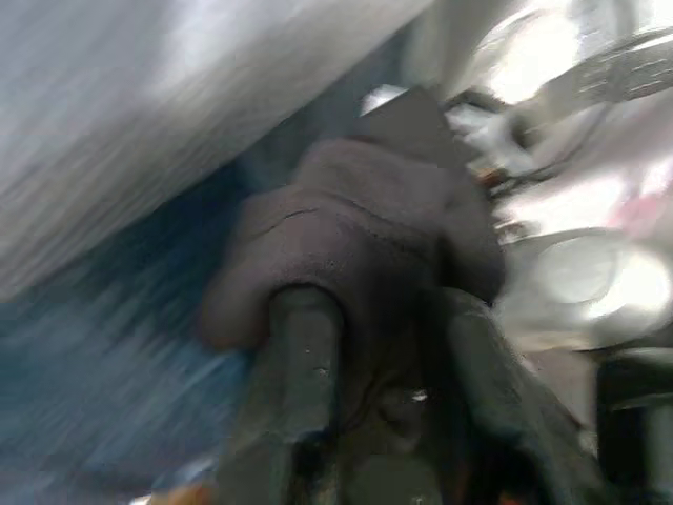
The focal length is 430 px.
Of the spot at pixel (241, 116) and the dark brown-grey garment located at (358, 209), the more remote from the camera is the spot at pixel (241, 116).
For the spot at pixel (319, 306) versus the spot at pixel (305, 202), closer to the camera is the spot at pixel (319, 306).
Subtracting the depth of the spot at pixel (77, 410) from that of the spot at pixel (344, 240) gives -0.169m.
